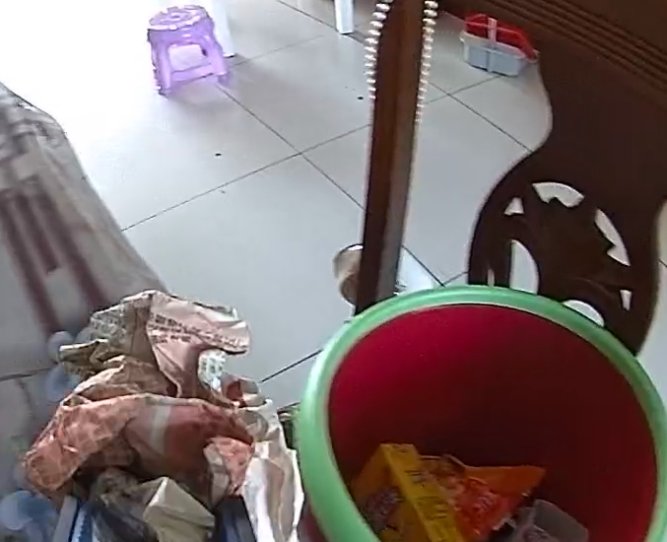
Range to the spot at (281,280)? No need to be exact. The spot at (281,280) sits about 138 cm away.
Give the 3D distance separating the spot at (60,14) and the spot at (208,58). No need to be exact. Somewhere around 124 cm.
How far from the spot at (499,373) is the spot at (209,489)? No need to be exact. That's roughly 37 cm.
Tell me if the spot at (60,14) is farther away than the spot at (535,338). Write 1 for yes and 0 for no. 1
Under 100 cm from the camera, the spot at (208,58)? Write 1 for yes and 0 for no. 0
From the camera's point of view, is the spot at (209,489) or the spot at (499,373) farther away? That's the spot at (499,373).
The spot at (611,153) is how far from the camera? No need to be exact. That's 36 cm.
